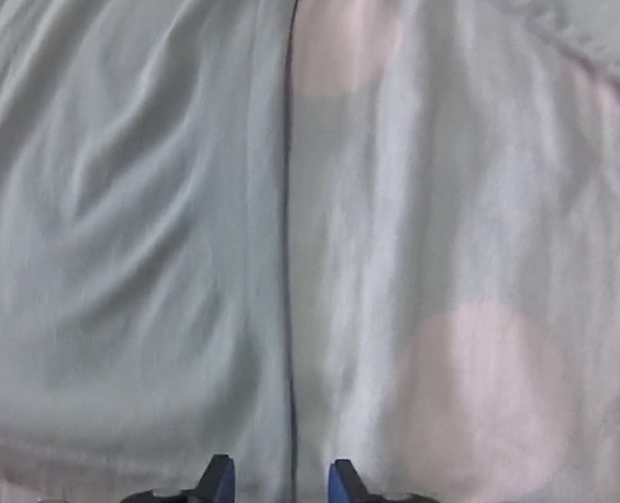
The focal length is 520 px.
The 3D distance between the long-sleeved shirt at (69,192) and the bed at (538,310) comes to twenty-two centimetres.
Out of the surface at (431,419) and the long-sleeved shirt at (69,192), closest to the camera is the surface at (431,419).
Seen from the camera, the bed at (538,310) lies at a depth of eighteen centimetres.
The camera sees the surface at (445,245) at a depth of twenty centimetres.
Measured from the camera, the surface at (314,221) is twenty-one centimetres away.
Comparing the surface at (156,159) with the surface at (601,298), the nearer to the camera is the surface at (601,298).
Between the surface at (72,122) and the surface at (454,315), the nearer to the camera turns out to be the surface at (454,315).
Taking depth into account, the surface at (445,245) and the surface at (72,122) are twenty-one centimetres apart.
